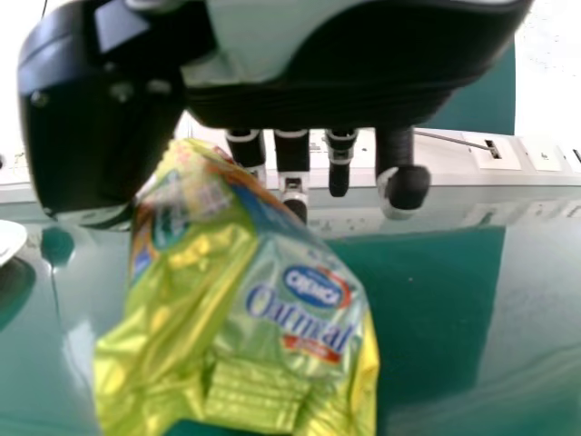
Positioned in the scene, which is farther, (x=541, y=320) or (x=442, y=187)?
(x=442, y=187)

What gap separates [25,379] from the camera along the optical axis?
120 millimetres

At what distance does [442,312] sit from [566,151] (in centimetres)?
71.1

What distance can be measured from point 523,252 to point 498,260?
4.1 centimetres

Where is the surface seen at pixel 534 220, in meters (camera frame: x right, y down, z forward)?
(0.306, 0.002, 0.410)

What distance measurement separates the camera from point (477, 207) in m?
0.460

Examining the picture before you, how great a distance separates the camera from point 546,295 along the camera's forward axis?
23.2 centimetres

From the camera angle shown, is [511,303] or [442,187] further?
[442,187]

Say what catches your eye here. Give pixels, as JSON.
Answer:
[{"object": "biscuit packet", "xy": [272, 305]}]

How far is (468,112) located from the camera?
2.079 feet

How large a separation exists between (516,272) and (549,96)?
2.201ft

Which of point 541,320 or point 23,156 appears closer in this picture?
point 541,320

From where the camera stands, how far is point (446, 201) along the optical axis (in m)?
0.483

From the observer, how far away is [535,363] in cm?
16.3

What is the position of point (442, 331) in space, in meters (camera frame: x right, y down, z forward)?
(0.086, 0.073, 0.206)

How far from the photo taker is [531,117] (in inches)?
26.84

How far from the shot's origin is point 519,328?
19.6 centimetres

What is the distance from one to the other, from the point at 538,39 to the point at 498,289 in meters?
0.746
